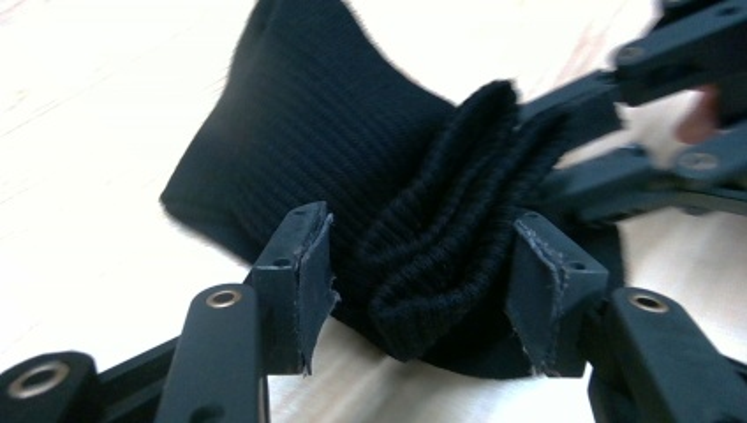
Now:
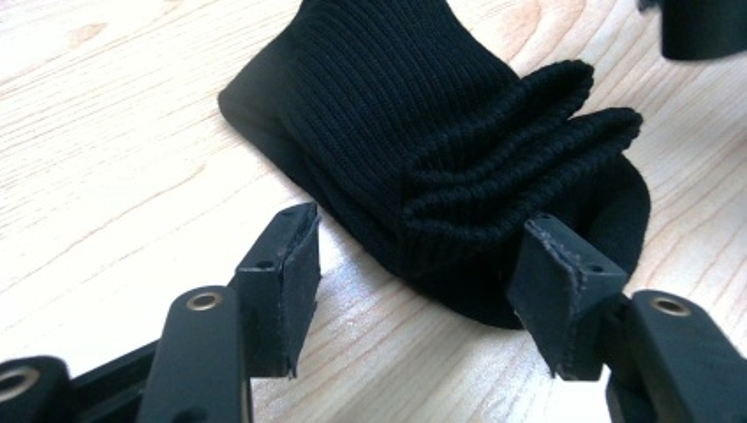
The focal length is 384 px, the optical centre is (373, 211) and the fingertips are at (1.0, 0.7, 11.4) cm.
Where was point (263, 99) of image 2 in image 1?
[209, 193]
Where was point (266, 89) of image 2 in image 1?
[212, 181]
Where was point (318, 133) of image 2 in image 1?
[278, 212]
